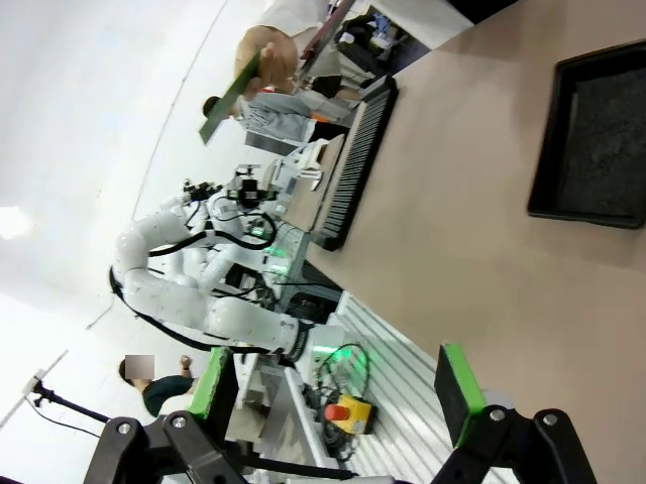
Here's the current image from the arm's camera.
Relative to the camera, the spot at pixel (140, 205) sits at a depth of 468.2 cm.
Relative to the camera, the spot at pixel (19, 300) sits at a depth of 353.0 cm.
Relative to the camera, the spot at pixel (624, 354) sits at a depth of 20.4 cm.
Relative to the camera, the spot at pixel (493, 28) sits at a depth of 51.8 cm.
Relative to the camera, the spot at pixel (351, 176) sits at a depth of 94.1 cm.
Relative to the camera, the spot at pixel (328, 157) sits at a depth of 209.0 cm.
